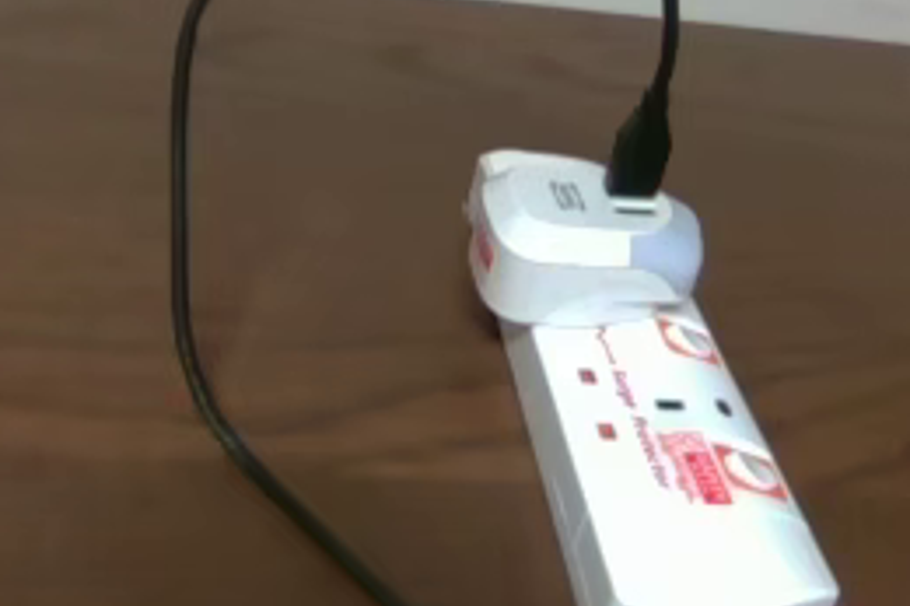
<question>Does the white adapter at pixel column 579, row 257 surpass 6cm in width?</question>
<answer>yes</answer>
